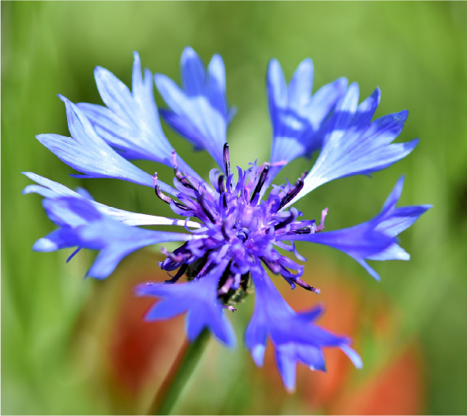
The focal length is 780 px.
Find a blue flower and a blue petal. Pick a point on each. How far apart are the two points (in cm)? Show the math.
Blue flower: pixel (228, 199), depth ~ 8.5 cm
Blue petal: pixel (106, 210), depth ~ 8.0 cm
Offset across the image ~ 1.3 cm
Depth offset = 8.5 - 8.0 = 0.5 cm
Total distance = sqrt(offset across the image**2 + depth offset**2) = sqrt(1.3**2 + 0.5**2) = 1.4 cm
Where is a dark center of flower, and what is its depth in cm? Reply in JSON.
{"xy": [235, 228], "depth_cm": 8.3}
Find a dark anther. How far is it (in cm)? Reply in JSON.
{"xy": [179, 173], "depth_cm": 8.4}
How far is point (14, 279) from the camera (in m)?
0.096
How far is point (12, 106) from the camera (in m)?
0.099
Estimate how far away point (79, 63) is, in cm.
12.4
